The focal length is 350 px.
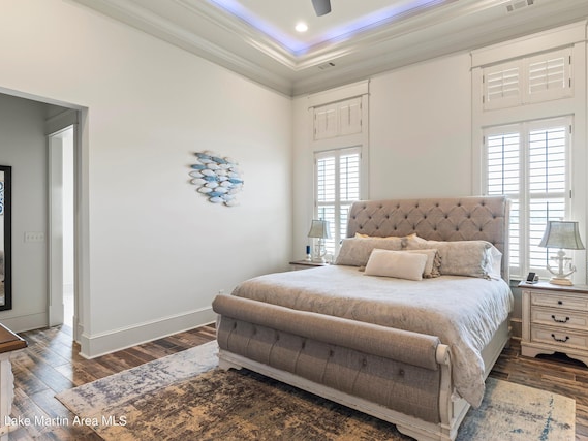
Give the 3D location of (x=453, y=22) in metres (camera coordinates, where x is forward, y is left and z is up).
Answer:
(3.86, -1.75, 2.18)

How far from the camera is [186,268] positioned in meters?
4.12

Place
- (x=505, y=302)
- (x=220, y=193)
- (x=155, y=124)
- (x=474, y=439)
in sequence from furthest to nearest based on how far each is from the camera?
(x=220, y=193), (x=155, y=124), (x=505, y=302), (x=474, y=439)

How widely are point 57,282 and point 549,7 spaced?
622 centimetres

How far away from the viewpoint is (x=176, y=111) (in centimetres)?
399

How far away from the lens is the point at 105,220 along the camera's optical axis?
337 cm

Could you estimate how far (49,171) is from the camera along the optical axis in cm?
422

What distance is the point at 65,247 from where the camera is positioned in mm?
6482

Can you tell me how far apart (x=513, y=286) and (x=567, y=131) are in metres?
1.67

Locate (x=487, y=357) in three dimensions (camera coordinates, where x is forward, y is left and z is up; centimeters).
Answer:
(262, -144, -102)

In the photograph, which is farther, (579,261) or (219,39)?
(219,39)

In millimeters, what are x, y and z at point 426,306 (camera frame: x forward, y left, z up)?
(2175, -819, -531)

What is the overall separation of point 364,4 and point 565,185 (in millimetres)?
2834

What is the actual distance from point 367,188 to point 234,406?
334 cm

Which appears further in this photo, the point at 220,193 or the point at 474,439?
the point at 220,193

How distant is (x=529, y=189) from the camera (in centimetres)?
371

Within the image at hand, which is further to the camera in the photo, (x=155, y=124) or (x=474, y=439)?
(x=155, y=124)

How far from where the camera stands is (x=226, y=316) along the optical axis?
2.92 m

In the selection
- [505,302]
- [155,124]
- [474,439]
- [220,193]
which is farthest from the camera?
[220,193]

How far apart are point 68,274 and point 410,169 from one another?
6170 millimetres

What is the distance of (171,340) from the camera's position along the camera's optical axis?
12.4ft

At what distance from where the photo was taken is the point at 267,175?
5.23 metres

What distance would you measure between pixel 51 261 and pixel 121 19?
9.42 ft
